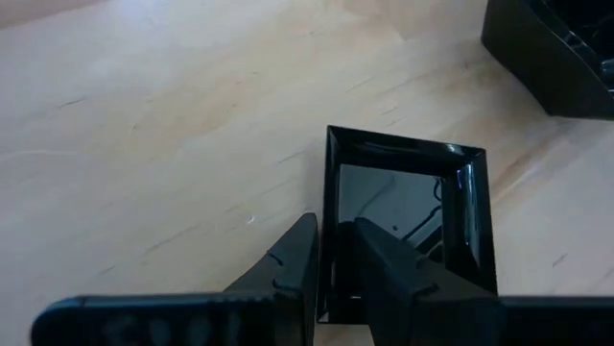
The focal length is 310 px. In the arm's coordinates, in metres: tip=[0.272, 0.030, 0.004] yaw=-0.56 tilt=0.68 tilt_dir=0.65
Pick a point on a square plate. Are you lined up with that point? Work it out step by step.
Square plate: at (408, 206)
Going straight down, the gripper lands at: (338, 230)
Gap right in the picture ≈ 0.025 m
Gap up in the picture ≈ 0.009 m
Picture right, in the arm's axes = (cos(yaw), sin(yaw)) = (cos(-0.56), sin(-0.56)) = (0.847, -0.531)
Picture up, in the arm's axes = (-sin(yaw), cos(yaw)) = (0.531, 0.847)
Move = gap right × picture right + gap up × picture up = 0.025 × (0.847, -0.531) + 0.009 × (0.531, 0.847) = (0.026, -0.006) m
Goal = tip + move = (0.272, 0.030) + (0.026, -0.006) = (0.298, 0.024) m
Distance to move = √(0.026² + (-0.006)²) = 0.027 m
Lined up (within 0.02 m)? 0.027 ≥ 0.02, so no
